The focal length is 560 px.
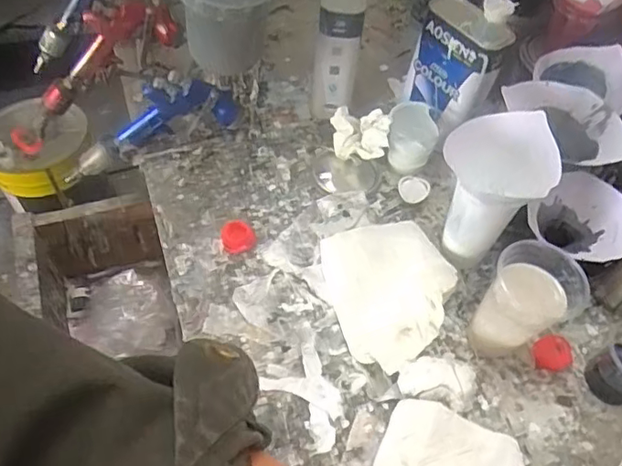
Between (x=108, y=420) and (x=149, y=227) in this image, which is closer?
(x=108, y=420)

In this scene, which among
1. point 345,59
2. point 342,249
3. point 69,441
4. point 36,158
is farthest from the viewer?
point 36,158

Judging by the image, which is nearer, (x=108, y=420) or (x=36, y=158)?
(x=108, y=420)

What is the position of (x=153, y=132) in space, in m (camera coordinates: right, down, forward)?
(-0.224, -0.143, 0.797)

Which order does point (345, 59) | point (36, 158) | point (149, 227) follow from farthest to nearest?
point (36, 158) → point (149, 227) → point (345, 59)

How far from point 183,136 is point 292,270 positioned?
0.284m

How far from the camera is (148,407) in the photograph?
241mm

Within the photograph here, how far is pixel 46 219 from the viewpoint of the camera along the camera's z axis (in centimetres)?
80.6

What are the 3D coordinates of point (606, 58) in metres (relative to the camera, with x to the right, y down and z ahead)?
(0.372, -0.220, 0.707)

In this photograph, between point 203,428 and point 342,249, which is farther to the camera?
point 342,249

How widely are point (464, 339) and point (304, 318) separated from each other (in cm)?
18.6

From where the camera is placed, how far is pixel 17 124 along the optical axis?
58.51 inches

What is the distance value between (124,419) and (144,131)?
620mm

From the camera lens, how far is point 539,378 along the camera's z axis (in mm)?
626

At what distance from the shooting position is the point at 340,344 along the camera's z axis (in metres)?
0.625

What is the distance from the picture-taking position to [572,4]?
0.698m

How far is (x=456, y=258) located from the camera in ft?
2.260

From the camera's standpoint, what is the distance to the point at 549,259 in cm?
55.3

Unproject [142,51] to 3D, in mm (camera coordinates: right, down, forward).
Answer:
(-263, -283, 878)

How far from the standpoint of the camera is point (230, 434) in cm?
22.9

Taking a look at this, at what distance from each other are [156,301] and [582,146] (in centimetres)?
56.1

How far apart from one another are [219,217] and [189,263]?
3.12 inches

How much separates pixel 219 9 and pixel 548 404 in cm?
54.8
